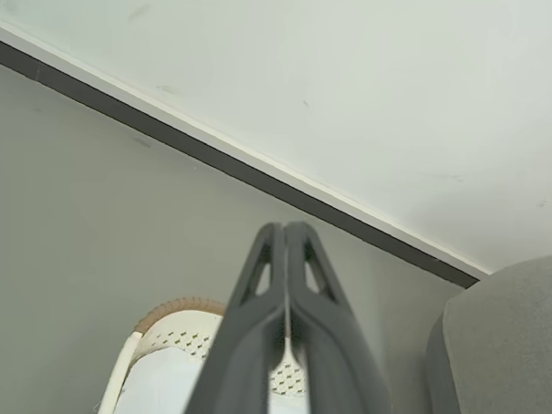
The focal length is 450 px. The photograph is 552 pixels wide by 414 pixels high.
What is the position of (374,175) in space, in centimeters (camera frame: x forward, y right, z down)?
(80.3, 17.7, -5.7)

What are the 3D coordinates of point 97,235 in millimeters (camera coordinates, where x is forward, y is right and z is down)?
(598, -240, 38)

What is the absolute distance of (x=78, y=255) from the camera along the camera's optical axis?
567 mm

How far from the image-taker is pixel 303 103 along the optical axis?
0.711 metres

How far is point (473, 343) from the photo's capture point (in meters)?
0.625

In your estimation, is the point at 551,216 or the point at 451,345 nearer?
the point at 451,345

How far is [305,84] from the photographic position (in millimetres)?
688

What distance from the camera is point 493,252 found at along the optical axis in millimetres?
920

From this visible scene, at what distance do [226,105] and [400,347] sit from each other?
0.508 meters

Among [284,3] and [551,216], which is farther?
[551,216]

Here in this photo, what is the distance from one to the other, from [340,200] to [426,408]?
37.7 centimetres

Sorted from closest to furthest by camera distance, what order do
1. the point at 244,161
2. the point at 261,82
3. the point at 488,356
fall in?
the point at 488,356, the point at 261,82, the point at 244,161

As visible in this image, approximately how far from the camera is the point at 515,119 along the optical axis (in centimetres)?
70.4

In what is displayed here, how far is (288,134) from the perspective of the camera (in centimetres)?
75.3

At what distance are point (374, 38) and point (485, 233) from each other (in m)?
0.479

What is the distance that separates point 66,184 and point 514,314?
63.7 cm

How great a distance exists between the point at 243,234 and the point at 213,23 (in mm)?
330

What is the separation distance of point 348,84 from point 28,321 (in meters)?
0.534

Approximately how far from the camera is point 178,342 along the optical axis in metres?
0.473

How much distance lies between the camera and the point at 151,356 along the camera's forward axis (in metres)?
0.461

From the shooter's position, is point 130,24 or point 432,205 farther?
point 432,205

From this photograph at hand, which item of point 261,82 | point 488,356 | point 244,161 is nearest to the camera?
point 488,356

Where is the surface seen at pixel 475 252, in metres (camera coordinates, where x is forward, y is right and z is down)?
(0.923, 0.414, 0.093)
